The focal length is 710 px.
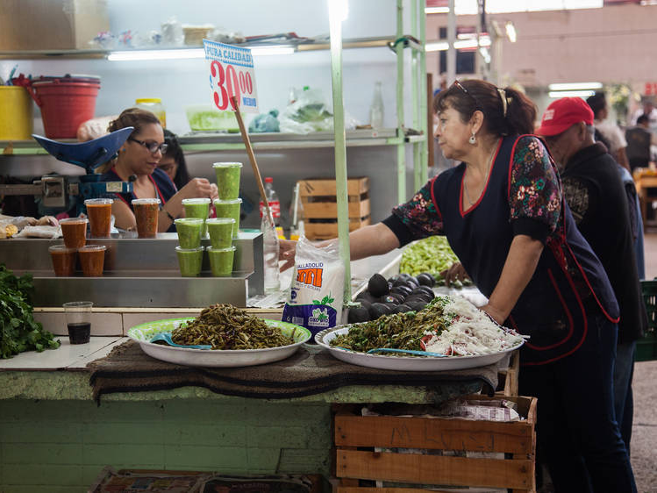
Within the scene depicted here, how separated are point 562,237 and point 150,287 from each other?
150 centimetres

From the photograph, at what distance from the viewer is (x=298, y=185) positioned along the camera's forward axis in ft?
17.7

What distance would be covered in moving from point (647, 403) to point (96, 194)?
406cm

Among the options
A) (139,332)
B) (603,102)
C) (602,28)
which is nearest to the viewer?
(139,332)

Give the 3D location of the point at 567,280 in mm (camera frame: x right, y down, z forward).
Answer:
(877, 124, 2618)

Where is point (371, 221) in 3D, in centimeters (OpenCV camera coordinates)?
(35, -21, 587)

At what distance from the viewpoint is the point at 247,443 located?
8.00ft

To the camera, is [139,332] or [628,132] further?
[628,132]

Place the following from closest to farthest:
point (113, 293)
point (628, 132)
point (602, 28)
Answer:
point (113, 293) < point (628, 132) < point (602, 28)

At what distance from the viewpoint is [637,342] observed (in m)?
3.67

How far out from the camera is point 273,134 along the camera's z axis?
17.4ft

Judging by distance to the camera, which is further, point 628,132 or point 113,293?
point 628,132

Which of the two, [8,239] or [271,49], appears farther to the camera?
[271,49]

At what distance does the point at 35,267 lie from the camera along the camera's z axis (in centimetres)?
275

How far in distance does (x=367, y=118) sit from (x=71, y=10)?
2471 mm

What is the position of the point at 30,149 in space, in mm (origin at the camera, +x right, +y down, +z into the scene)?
(-2314, -752, 5545)

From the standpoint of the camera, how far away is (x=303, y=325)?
2301mm

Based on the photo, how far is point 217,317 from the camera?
6.90 ft

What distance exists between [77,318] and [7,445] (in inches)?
22.0

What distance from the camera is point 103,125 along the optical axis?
17.7 ft

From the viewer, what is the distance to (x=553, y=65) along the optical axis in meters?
17.9

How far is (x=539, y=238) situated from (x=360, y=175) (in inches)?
136

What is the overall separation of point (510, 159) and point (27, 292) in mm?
1806
